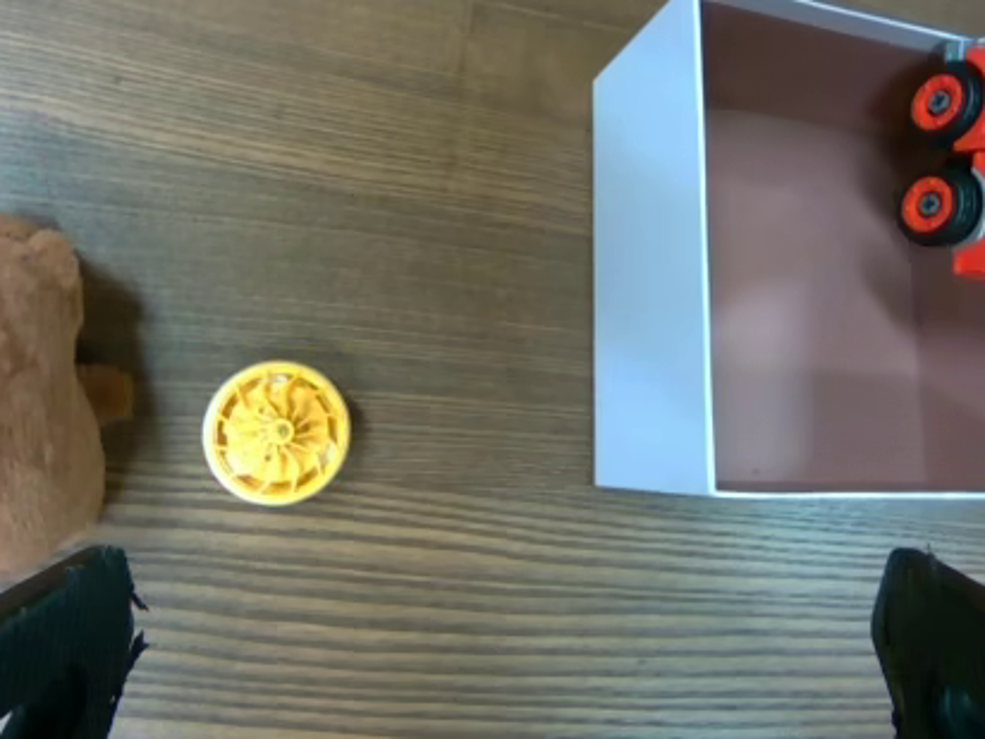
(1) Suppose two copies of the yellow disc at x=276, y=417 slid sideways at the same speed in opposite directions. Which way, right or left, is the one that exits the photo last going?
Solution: right
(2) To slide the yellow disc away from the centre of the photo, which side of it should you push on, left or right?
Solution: right
